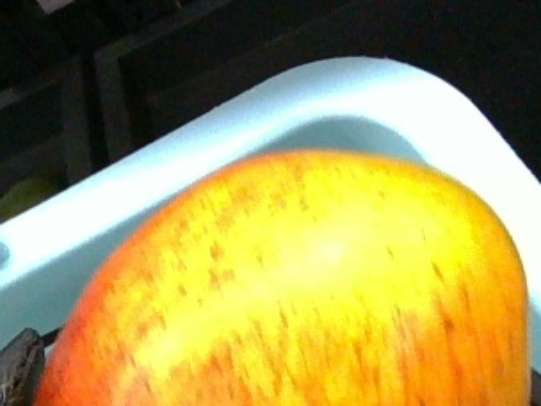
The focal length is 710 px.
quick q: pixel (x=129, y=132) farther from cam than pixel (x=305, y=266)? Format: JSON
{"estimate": true}
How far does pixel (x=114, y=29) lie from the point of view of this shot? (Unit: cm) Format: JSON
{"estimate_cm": 73.1}
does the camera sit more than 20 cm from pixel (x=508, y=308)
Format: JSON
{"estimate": false}
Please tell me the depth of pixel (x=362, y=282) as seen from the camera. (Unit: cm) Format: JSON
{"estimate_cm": 7.0}
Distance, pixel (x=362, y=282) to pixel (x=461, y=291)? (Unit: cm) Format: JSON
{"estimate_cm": 1.1}
